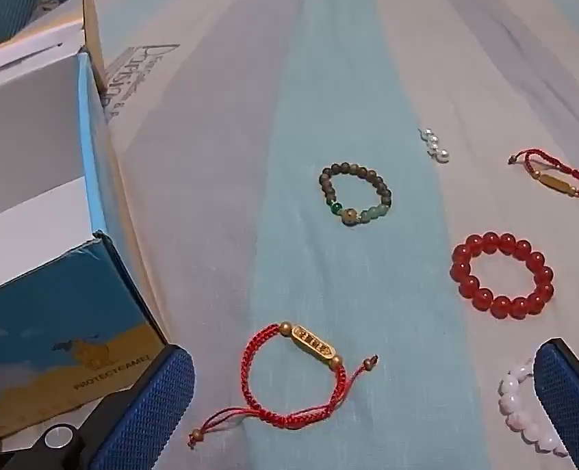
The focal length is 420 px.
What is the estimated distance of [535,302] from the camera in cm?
24.9

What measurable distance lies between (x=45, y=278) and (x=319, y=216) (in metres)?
0.21

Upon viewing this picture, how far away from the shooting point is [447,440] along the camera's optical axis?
0.669 ft

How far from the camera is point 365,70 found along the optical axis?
1.608 ft

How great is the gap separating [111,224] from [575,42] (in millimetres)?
818

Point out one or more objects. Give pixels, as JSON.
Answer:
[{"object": "red cord bracelet", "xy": [292, 378]}]

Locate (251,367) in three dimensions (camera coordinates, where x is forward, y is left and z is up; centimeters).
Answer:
(24.4, 2.4, -7.9)

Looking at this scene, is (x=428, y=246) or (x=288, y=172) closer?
(x=428, y=246)

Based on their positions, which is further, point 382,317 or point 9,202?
point 9,202

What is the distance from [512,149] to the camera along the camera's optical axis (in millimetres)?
366

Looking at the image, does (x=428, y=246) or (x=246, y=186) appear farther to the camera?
(x=246, y=186)

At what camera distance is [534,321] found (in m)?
0.25

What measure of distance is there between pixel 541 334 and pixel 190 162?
320 millimetres

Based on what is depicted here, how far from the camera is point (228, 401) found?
0.757 feet

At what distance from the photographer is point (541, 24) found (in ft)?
2.11

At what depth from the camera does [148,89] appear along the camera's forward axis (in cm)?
48.7

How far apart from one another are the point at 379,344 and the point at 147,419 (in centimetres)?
18.7

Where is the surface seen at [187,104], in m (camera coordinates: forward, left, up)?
(0.451, 0.119, 0.145)
